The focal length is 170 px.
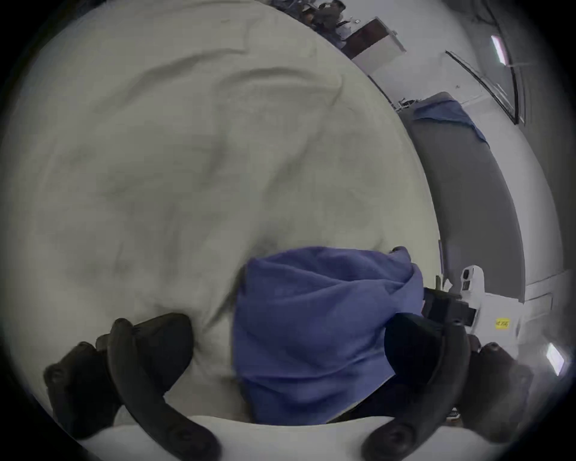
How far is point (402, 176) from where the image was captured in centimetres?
36.5

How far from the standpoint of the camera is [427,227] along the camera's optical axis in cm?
47.5

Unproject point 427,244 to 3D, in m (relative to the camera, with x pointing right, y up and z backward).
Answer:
(0.447, -0.044, -0.429)

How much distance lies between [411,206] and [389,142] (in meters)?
0.18

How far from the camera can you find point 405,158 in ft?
1.53

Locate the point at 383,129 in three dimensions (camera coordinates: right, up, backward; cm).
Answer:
(27.2, 28.9, -38.1)

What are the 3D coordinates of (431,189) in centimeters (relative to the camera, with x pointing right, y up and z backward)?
(83.0, 23.9, -74.3)

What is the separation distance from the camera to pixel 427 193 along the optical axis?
62.4cm

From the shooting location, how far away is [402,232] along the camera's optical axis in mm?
279

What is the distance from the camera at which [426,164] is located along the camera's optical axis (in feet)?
2.56

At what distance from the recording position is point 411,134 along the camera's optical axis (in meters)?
0.88

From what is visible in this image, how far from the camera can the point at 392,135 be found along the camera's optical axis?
1.457 ft

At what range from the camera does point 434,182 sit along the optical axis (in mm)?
725
